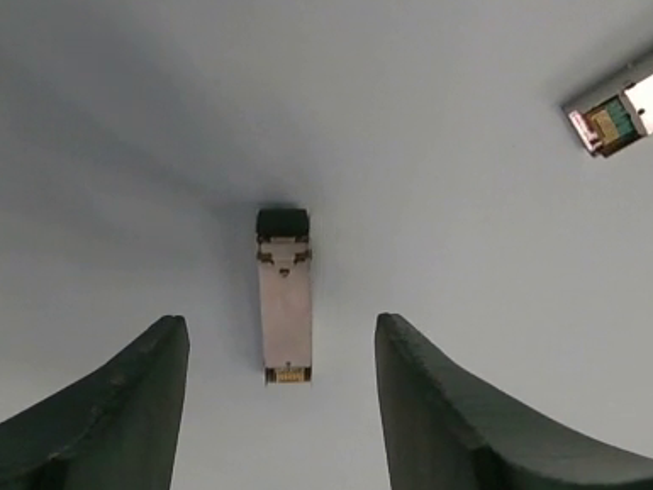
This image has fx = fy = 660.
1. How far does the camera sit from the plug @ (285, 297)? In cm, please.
~17.2 cm
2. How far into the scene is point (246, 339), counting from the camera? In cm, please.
~19.0 cm
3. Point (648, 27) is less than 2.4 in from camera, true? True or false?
false
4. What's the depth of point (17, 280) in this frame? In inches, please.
~7.0 in
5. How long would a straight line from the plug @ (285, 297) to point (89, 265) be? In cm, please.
~5.4 cm
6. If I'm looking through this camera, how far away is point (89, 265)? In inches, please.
~6.9 in
